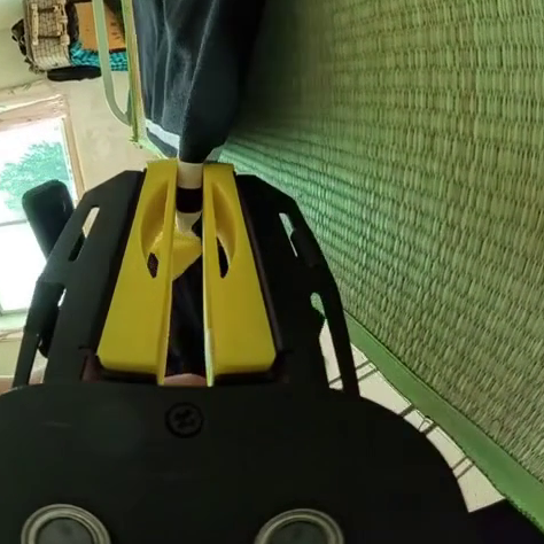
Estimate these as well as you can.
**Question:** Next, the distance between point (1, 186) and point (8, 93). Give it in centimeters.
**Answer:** approx. 120.6cm

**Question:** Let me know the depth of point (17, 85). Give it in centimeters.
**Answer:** approx. 213.0cm

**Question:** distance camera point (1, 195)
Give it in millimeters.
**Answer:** approx. 2849mm

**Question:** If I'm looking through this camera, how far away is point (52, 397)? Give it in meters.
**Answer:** approx. 0.048m

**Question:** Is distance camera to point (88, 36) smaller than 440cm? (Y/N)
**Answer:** Y

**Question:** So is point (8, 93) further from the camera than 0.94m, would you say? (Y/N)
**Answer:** Y

